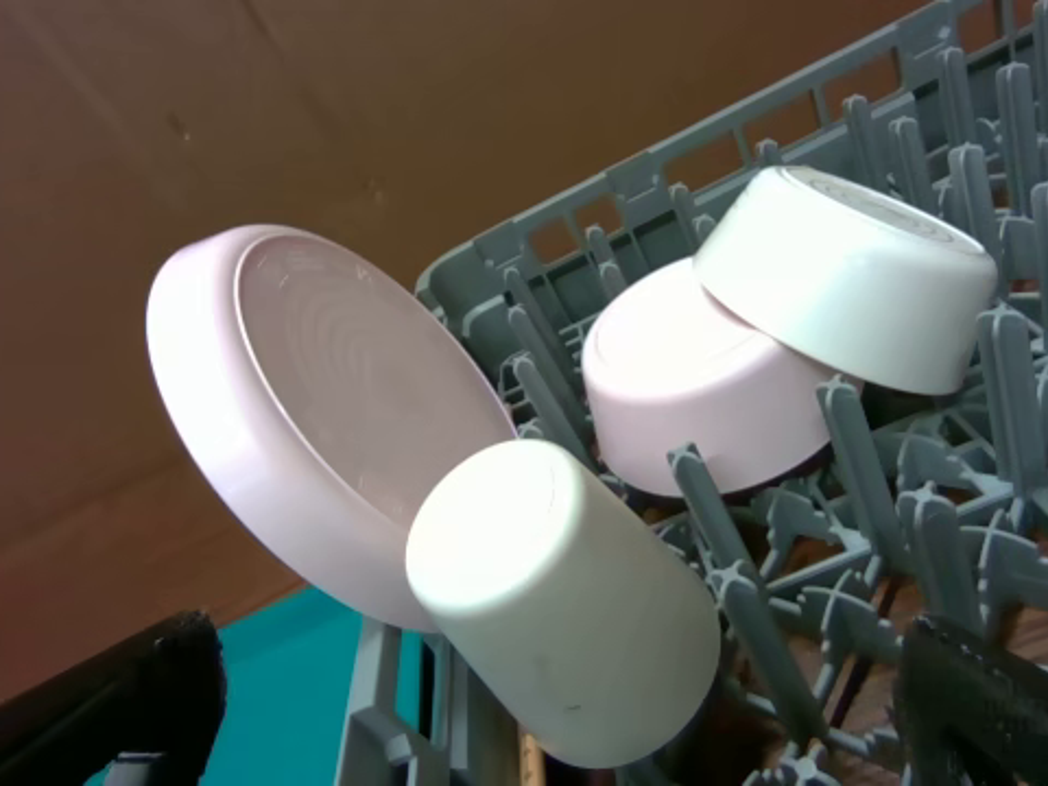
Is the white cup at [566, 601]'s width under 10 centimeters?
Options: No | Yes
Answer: Yes
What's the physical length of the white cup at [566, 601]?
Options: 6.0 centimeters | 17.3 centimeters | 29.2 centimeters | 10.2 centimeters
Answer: 10.2 centimeters
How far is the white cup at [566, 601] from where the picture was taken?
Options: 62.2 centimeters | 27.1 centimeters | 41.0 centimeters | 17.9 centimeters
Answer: 17.9 centimeters
